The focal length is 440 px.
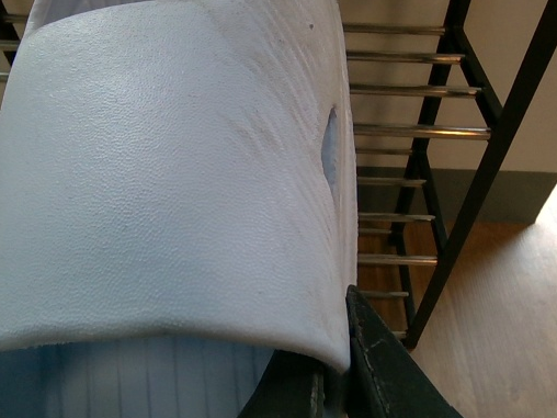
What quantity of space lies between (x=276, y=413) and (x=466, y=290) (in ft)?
2.185

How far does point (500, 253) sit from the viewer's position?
704mm

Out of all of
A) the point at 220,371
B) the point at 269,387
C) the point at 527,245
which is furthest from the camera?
the point at 527,245

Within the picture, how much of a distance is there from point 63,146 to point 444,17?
51.6 cm

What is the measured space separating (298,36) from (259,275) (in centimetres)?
5.5

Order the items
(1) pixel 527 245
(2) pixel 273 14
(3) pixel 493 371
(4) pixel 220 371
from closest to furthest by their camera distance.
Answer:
(2) pixel 273 14, (4) pixel 220 371, (3) pixel 493 371, (1) pixel 527 245

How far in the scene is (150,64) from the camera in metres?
0.080

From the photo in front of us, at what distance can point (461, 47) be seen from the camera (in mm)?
442

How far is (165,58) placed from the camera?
0.263 ft

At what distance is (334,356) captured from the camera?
0.236 ft

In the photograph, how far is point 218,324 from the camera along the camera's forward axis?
0.210ft

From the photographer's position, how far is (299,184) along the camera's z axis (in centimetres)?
7.9

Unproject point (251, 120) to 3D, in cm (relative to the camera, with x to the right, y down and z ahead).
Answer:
(-0.5, -1.6, 7.8)

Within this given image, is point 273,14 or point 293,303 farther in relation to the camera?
point 273,14

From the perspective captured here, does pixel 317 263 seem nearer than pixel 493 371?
Yes

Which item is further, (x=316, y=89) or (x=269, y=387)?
(x=316, y=89)

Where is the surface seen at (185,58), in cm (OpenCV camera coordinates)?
(-1.7, -2.8, 8.0)

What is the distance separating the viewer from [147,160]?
7.1 centimetres

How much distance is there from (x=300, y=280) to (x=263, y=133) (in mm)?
27

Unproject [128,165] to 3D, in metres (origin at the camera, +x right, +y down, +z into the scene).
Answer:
(-0.024, -0.007, 0.071)

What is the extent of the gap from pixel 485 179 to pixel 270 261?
0.361 m

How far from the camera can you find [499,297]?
25.51 inches

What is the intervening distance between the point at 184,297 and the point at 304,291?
20mm
